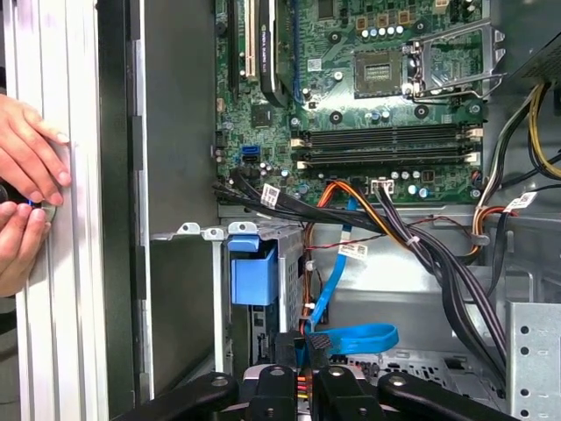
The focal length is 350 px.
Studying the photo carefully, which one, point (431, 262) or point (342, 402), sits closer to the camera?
point (342, 402)

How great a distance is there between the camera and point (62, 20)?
422mm

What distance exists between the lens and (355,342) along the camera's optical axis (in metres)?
0.21

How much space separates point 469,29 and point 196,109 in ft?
0.79

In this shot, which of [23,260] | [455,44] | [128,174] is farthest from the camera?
[23,260]

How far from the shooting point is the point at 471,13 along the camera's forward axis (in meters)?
0.29

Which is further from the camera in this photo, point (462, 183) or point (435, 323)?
point (435, 323)

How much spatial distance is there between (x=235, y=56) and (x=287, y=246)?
21.7cm

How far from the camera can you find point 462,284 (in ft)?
0.78

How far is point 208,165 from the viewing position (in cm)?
33.0

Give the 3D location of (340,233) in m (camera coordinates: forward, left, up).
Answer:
(0.309, -0.055, -0.016)

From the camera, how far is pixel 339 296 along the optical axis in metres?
0.35

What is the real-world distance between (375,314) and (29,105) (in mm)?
482

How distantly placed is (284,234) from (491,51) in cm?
22.1

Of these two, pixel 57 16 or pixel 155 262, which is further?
pixel 57 16

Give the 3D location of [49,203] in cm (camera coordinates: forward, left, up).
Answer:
(42.3, 28.2, 1.4)

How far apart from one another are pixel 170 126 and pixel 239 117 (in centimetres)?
11.0

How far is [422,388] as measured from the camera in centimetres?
10.5

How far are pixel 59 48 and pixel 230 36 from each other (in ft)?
0.78

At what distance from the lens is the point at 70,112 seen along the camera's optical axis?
42.2 cm

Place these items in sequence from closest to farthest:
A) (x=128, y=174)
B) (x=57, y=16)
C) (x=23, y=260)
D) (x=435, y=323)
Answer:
(x=128, y=174)
(x=435, y=323)
(x=23, y=260)
(x=57, y=16)

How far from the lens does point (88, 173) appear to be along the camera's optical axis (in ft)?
1.37

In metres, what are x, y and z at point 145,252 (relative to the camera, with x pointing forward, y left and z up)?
(0.206, 0.080, -0.022)
